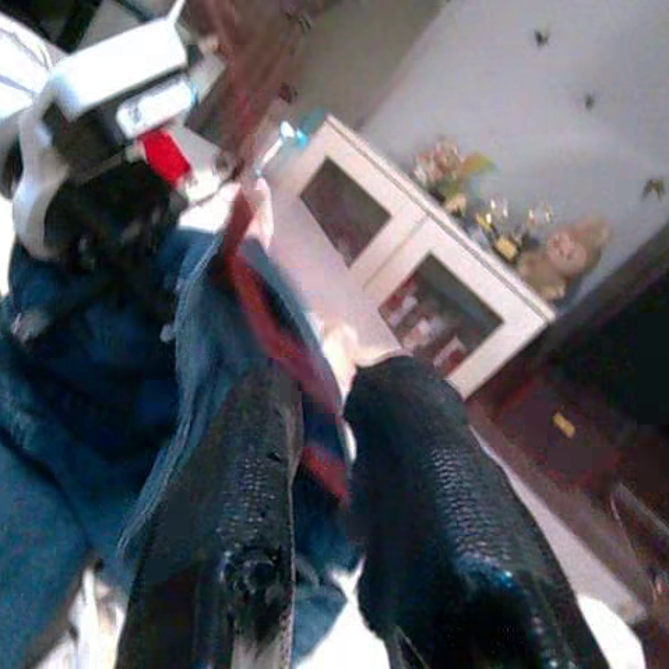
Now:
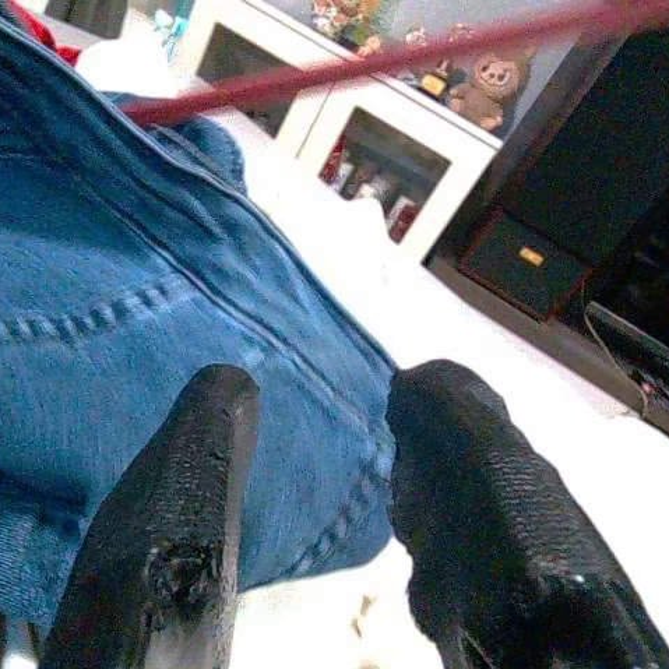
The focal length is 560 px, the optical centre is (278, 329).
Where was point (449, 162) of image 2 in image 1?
[501, 320]
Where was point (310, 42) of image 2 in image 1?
[402, 191]
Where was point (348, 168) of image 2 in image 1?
[412, 302]
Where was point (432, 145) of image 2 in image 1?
[489, 301]
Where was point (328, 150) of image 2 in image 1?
[398, 283]
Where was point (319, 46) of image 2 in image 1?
[409, 196]
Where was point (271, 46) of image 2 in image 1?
[368, 187]
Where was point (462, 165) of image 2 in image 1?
[514, 326]
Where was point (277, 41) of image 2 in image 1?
[374, 183]
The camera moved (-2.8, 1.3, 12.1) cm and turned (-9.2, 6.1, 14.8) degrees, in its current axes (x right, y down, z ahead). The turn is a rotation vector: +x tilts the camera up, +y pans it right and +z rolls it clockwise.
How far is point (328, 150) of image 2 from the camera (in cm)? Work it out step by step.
Same point in image 1: (398, 283)
Lens distortion: small
Without the rotation = (398, 283) rotated by (9.2, -6.1, -14.8) degrees = (312, 171)
Disparity in y = 171 - 150 = 21 px
Pixels from centre = 171 - 329 = -158 px
Depth = (focal length * move down - pixels from centre * move ahead) / disparity = (560 * 1.3 - (-158) * 12.1) / 21 = (728 - (-1911.8)) / 21 = 2639.8 / 21 = 125.7 cm
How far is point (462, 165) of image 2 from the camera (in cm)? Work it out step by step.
Same point in image 1: (514, 326)
Lens distortion: small
Without the rotation = (514, 326) rotated by (9.2, -6.1, -14.8) degrees = (432, 186)
Disparity in x = 432 - 462 = -30 px
Pixels from centre = 432 - 278 = 154 px
Depth = (focal length * move right - pixels from centre * move ahead) / disparity = (560 * (-2.8) - 154 * 12.1) / (-30) = (-1568 - 1863.4) / (-30) = -3431.4 / (-30) = 114.4 cm
